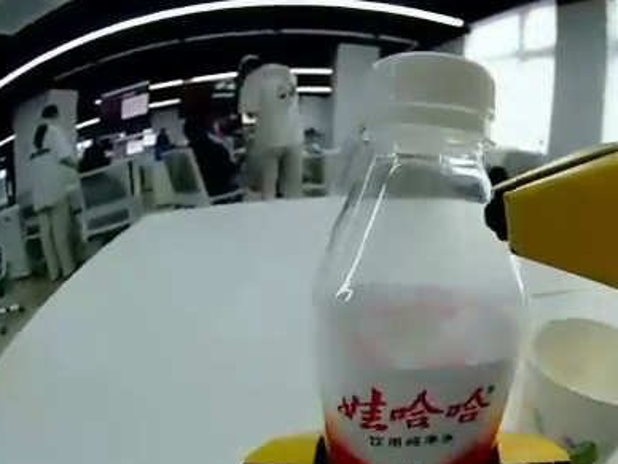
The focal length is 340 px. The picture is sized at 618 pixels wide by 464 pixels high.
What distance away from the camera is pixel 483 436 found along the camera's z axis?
0.210ft

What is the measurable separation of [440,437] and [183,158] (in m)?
2.281

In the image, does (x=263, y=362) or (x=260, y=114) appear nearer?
(x=263, y=362)

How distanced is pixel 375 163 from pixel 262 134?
8.448ft

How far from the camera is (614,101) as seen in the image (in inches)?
67.91

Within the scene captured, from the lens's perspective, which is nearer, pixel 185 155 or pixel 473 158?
pixel 473 158

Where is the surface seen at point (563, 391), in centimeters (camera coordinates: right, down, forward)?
(8.9, 5.6, 8.6)

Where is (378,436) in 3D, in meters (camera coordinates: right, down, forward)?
(0.014, 0.046, 0.066)

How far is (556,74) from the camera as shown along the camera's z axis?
2.326 metres

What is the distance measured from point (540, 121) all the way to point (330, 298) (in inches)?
140.29

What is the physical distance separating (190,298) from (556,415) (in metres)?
0.349

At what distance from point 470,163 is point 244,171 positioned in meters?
2.665

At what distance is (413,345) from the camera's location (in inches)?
2.40

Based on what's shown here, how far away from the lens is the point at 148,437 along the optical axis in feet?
0.559

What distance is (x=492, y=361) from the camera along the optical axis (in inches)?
2.34

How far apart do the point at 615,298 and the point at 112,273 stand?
70.0cm

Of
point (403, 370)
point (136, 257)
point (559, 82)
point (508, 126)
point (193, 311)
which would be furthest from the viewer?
point (508, 126)

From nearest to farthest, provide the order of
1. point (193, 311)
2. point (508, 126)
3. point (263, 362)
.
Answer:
point (263, 362), point (193, 311), point (508, 126)

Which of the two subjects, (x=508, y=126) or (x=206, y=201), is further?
(x=508, y=126)

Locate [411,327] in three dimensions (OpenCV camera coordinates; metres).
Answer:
(0.020, 0.018, 0.061)

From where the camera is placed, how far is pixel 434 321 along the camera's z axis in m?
0.060

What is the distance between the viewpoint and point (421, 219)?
64mm

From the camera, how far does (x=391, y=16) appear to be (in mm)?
4341
